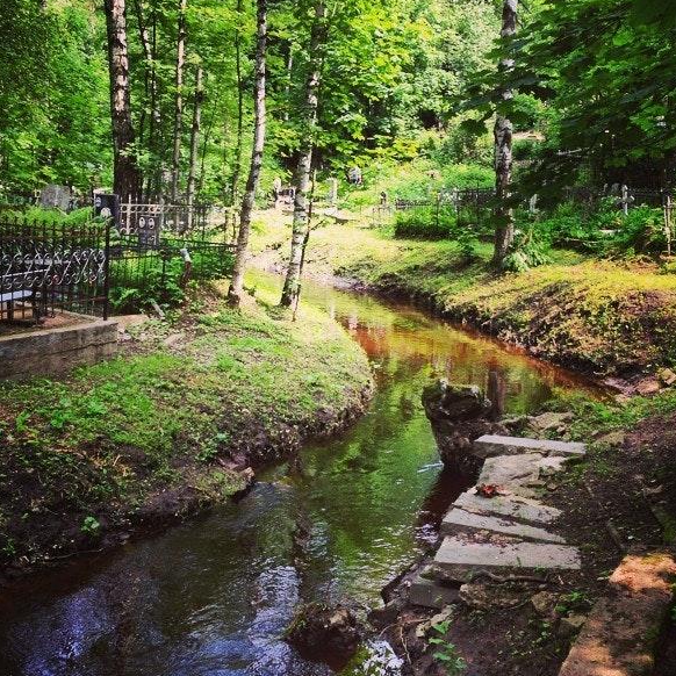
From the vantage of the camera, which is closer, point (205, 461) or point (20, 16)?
point (205, 461)

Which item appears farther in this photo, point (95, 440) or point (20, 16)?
point (20, 16)

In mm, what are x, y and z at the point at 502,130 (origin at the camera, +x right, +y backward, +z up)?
(4648, -19190, 5861)

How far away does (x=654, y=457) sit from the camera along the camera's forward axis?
24.3ft

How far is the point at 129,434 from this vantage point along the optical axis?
8.00 meters

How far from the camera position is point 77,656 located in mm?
5281

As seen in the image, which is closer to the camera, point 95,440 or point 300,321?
point 95,440

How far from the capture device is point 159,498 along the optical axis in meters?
7.61

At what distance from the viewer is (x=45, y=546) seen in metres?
6.50

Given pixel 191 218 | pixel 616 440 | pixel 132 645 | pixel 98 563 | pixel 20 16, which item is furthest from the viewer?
pixel 191 218

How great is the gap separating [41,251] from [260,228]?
9866 millimetres

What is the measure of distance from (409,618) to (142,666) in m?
2.12

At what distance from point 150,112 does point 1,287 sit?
610 inches

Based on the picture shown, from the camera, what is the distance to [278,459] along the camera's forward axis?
9557 mm

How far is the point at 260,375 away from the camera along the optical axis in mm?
10798

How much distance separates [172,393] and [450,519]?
15.0 ft

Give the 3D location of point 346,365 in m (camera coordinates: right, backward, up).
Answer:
(0.17, -13.00, -0.52)

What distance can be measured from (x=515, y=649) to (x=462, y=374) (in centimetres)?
1004

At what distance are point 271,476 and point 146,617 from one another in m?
3.31

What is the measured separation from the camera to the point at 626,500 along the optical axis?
645 centimetres

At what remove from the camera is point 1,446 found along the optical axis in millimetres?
6866

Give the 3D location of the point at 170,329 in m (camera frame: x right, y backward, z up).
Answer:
(-2.93, -11.93, 0.15)

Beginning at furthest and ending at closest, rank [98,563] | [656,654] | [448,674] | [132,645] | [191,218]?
[191,218], [98,563], [132,645], [448,674], [656,654]
